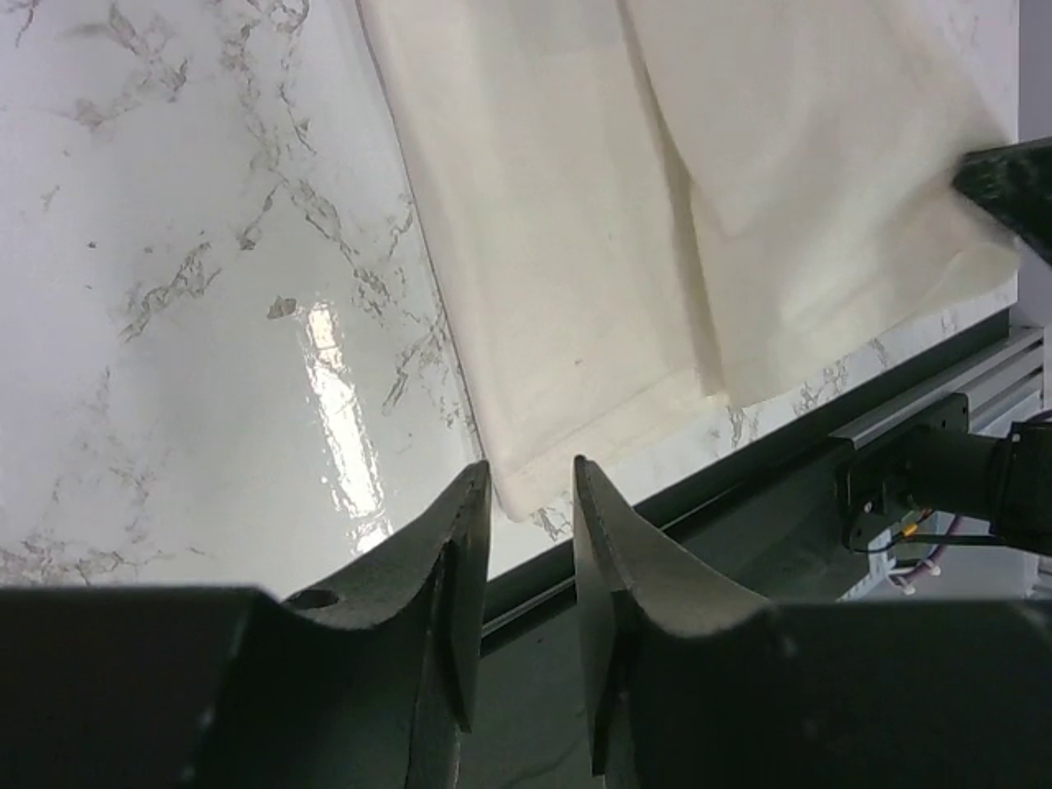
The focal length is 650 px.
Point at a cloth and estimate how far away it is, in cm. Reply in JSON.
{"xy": [633, 272], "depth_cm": 32.8}
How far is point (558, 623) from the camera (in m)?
0.32
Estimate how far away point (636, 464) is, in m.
0.34
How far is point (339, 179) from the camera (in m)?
0.24
